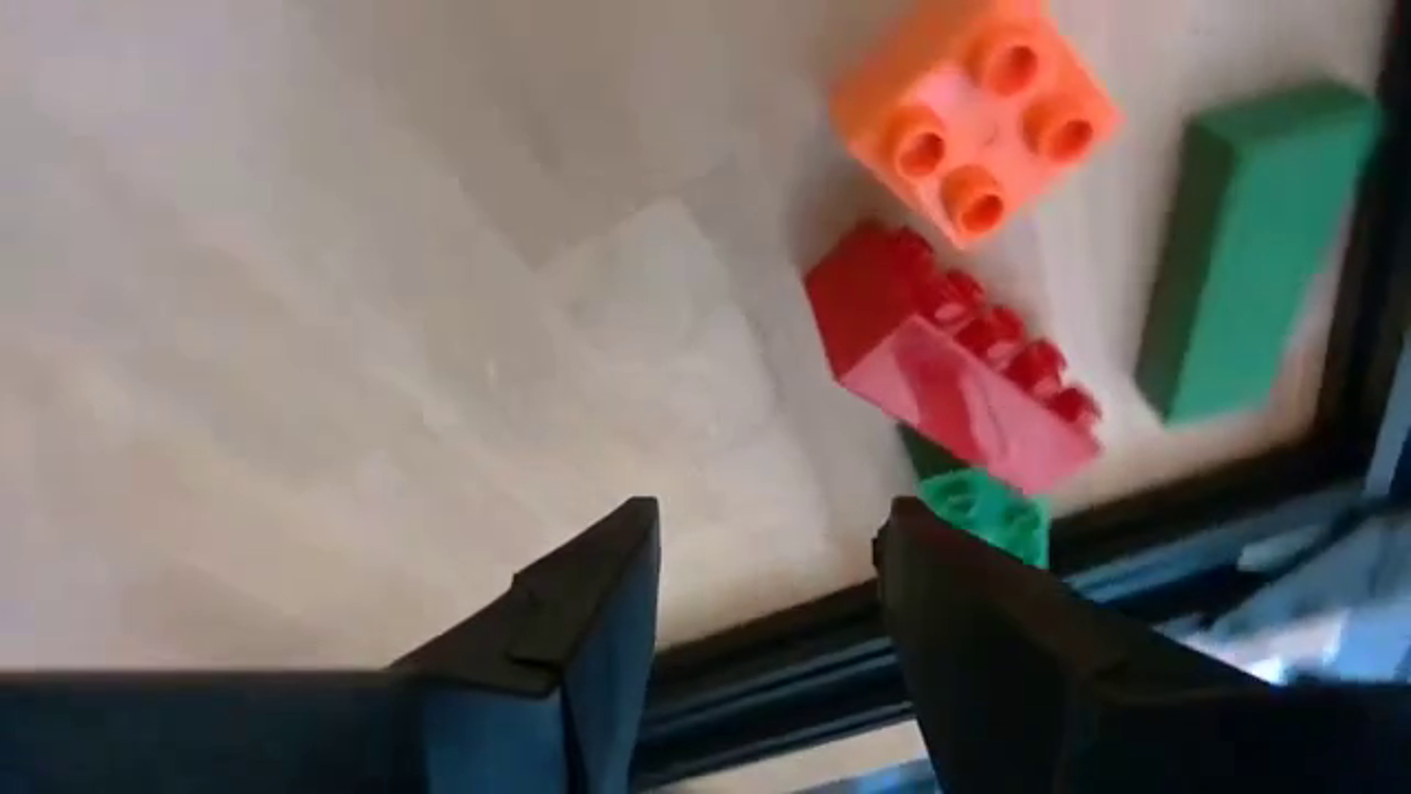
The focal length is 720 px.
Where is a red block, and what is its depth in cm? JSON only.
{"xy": [949, 365], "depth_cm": 13.2}
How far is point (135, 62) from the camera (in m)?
0.111
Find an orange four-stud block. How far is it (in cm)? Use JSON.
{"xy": [975, 115], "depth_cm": 10.9}
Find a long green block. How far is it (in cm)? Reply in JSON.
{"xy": [1253, 243], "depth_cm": 13.7}
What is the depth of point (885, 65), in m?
0.114
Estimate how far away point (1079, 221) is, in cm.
14.7
